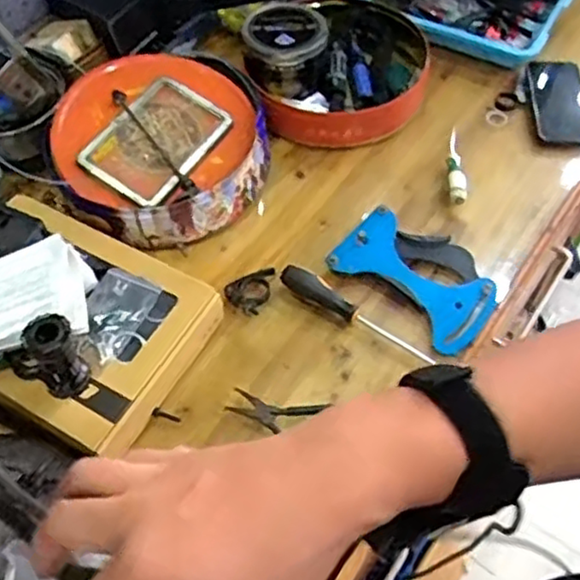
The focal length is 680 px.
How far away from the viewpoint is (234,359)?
77.8 centimetres

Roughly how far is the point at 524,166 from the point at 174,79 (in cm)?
50.9

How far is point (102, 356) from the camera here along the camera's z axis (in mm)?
735

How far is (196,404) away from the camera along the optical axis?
757 mm

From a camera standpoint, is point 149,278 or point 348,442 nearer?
point 348,442

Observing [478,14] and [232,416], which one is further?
[478,14]

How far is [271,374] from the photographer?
2.554 ft

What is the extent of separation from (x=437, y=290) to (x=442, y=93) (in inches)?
14.17

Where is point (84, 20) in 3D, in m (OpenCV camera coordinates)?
(-0.298, -0.390, 0.959)

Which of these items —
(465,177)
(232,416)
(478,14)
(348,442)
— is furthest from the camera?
(478,14)

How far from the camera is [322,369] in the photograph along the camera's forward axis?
2.589ft

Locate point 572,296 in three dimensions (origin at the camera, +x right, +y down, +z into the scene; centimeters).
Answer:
(74.2, 1.7, 183.0)

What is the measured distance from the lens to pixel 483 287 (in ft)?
2.741

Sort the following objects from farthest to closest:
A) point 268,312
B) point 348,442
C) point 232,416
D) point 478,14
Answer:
point 478,14, point 268,312, point 232,416, point 348,442

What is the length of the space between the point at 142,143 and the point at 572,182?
2.009 ft

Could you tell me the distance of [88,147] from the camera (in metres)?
0.869

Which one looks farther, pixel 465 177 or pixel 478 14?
pixel 478 14

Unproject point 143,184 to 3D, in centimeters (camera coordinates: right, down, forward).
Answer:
(-18.6, -13.5, 85.8)

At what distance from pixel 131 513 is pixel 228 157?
2.224ft

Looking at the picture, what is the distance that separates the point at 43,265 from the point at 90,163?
192 millimetres

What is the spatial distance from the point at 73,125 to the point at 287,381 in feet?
1.427

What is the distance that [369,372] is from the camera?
79.2 cm

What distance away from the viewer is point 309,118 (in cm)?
96.2
